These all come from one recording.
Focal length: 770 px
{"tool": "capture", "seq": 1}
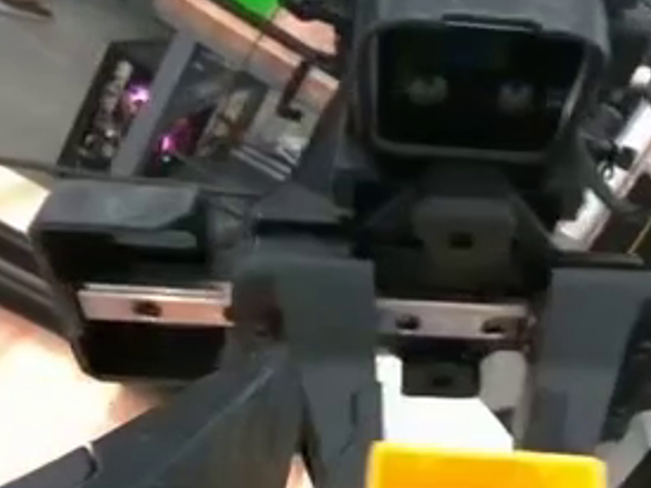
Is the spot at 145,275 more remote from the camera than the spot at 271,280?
Yes.
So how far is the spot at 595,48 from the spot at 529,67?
14 mm.
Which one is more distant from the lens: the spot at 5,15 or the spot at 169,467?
The spot at 5,15.
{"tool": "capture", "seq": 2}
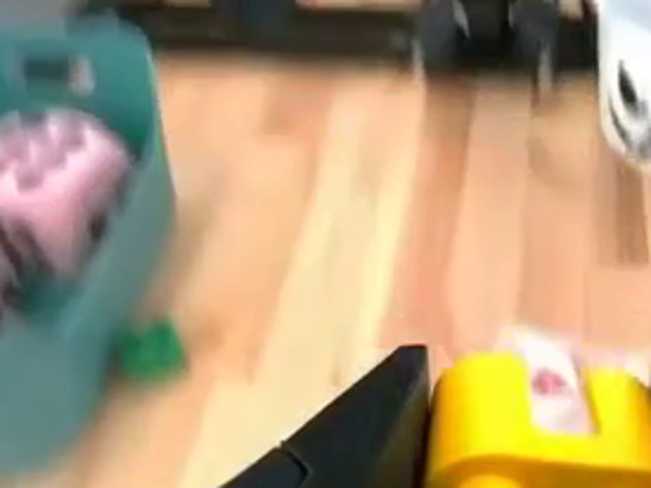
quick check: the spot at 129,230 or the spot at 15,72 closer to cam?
The spot at 129,230.
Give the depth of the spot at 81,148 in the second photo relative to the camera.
516 mm.
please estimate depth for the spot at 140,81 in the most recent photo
532 mm.
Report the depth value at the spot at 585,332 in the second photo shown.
454 mm.
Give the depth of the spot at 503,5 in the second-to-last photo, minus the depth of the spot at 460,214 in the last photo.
-399 mm.
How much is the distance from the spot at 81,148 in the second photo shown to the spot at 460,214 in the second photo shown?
249 mm.
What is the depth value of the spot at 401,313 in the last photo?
489 mm.
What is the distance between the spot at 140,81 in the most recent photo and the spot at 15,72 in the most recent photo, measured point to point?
96 mm.
